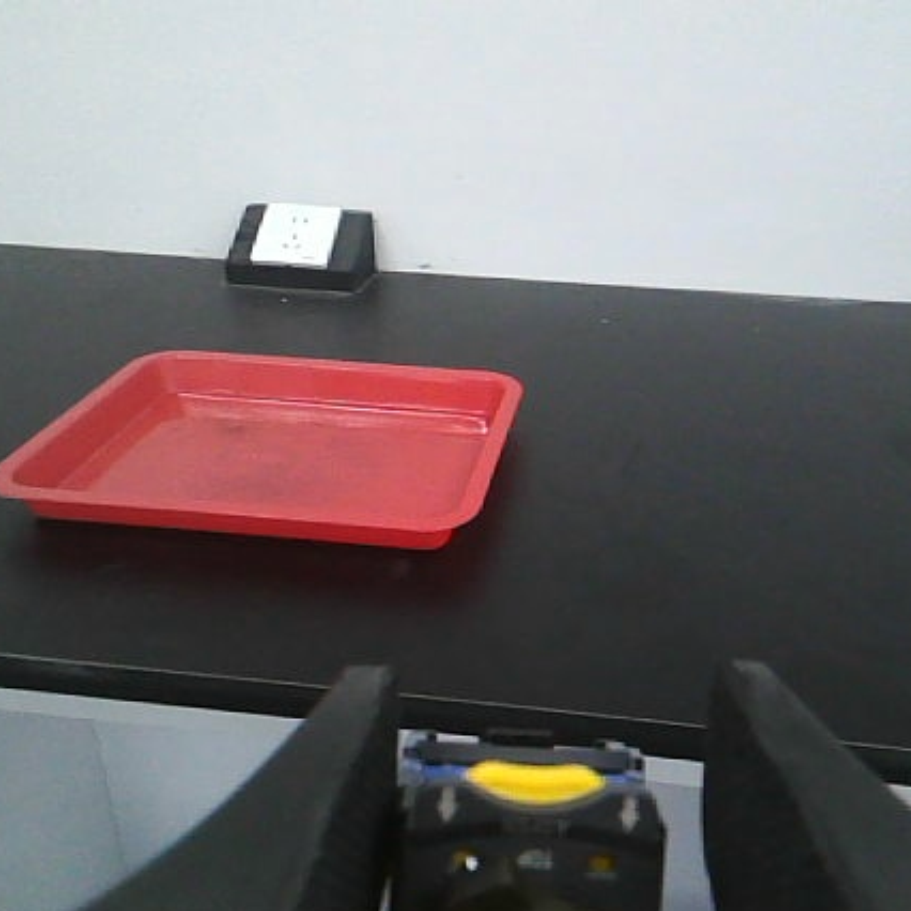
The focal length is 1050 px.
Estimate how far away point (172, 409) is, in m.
0.889
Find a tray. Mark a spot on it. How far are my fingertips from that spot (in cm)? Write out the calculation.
Where the fingertips would meet: at (552, 743), depth ≈ 12.0 cm
Tray: at (328, 450), depth ≈ 82.8 cm
Forward = object depth - fingertip depth = 82.8 - 12.0 = 70.8 cm
Right of the fingertips ≈ -17.5 cm
Down from the fingertips ≈ -5.4 cm
Straight-line distance = √(forward² + right² + down²) = √(70.8² + (-17.5)² + (-5.4)²) = 73.1 cm
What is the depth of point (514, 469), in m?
0.808
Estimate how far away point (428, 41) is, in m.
1.129
